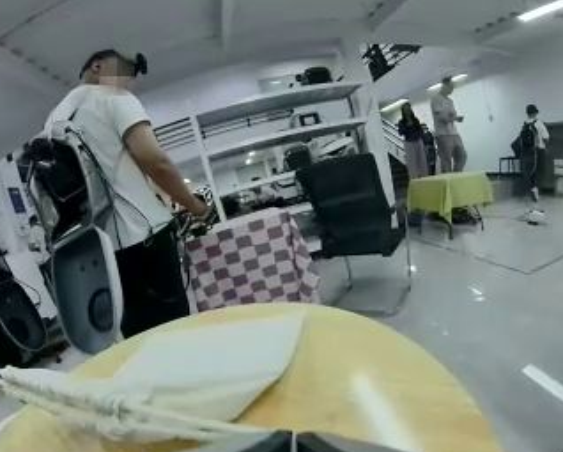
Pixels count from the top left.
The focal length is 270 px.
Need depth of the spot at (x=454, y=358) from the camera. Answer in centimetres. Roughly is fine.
Roughly 105 cm.
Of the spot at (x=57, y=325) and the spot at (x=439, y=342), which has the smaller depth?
It's the spot at (x=439, y=342).
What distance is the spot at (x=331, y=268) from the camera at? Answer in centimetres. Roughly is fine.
Around 273 cm.
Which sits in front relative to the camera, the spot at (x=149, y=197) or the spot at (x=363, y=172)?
The spot at (x=149, y=197) sits closer.
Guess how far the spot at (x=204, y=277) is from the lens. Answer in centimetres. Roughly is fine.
Approximately 148 cm.
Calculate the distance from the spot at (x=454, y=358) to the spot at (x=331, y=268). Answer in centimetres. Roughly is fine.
~172 cm
